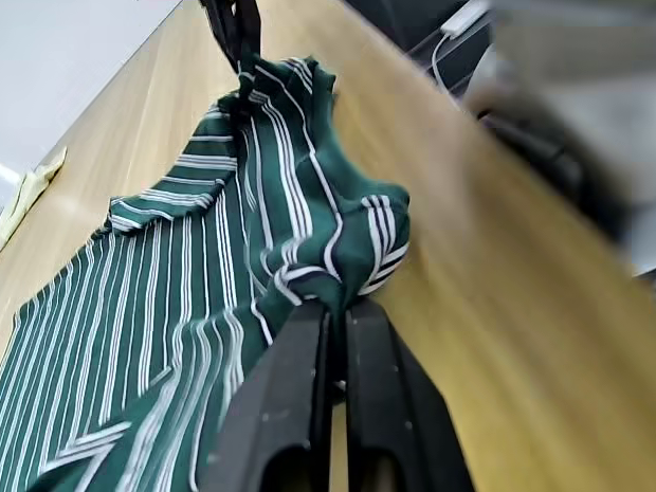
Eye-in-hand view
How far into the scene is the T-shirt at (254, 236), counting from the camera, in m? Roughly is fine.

0.17 m, roughly.

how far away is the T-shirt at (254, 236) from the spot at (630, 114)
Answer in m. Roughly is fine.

The distance is about 0.16 m.

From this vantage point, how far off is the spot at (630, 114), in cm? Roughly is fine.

The depth is 11 cm.

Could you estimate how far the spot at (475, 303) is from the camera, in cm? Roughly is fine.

Somewhere near 11 cm.

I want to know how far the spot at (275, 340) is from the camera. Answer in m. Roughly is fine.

0.07 m, roughly.

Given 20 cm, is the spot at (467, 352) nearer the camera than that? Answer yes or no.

yes

